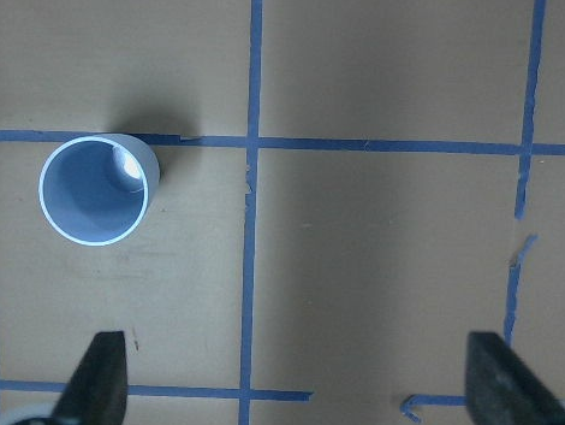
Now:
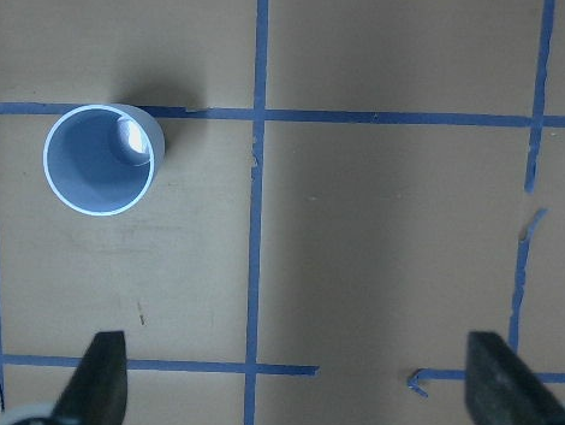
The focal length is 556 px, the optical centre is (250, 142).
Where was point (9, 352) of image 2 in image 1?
[3, 377]
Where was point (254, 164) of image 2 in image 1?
[248, 191]
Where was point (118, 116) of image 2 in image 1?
[112, 146]
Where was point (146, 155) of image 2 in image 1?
[140, 183]
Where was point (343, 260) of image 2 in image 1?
[336, 286]
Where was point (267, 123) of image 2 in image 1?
[260, 150]
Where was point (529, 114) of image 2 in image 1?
[518, 142]
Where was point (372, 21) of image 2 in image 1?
[363, 51]
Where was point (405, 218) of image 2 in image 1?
[397, 244]
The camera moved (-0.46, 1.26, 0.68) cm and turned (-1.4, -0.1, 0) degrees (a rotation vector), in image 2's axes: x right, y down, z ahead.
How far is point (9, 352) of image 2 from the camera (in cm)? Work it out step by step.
In image 1: (3, 377)
Lens distortion: small
With the camera's turn undone = (3, 377) rotated by (1.4, 0.1, 0) degrees = (7, 361)
Shift in y = 361 - 352 = 9 px, too small to triangulate
Depth by eye: about 52.6 cm
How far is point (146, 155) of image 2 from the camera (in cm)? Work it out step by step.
In image 1: (140, 183)
Lens distortion: small
With the camera's turn undone = (140, 183) rotated by (1.4, 0.1, 0) degrees = (141, 169)
Shift in y = 169 - 155 = 14 px
Pixels from centre = 169 - 142 = 27 px
Depth = (focal length * move down - pixels from centre * move ahead) / shift = (556 * 1.26 - 27 * 0.68) / 14 = (700.56 - 18.36) / 14 = 682.2 / 14 = 48.7 cm
